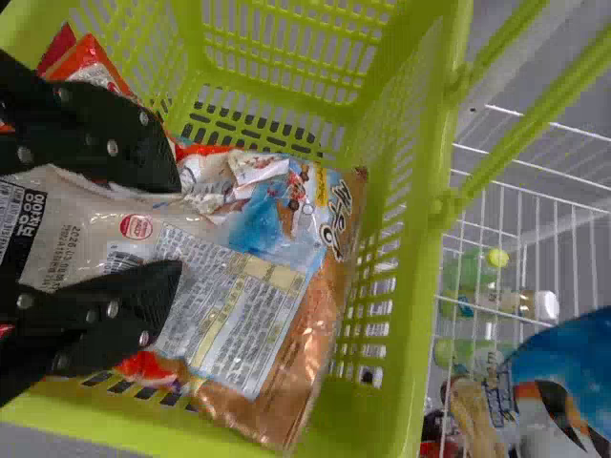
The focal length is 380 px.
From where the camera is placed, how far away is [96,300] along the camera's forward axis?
0.13m

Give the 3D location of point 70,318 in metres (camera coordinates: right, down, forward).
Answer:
(-0.076, 0.029, 0.118)

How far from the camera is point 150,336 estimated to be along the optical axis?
149 millimetres

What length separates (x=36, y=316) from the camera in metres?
0.11

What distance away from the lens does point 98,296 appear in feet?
0.43

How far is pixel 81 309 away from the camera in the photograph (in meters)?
0.12

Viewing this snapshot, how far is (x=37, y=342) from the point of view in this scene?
115 mm

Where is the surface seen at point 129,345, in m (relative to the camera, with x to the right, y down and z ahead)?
(-0.067, 0.045, 0.139)

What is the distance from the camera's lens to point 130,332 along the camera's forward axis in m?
0.14

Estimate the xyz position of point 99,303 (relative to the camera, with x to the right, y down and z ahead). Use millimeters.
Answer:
(-72, 27, 129)

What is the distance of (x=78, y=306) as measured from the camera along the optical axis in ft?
0.40

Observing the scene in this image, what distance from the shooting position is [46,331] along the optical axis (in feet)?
0.38
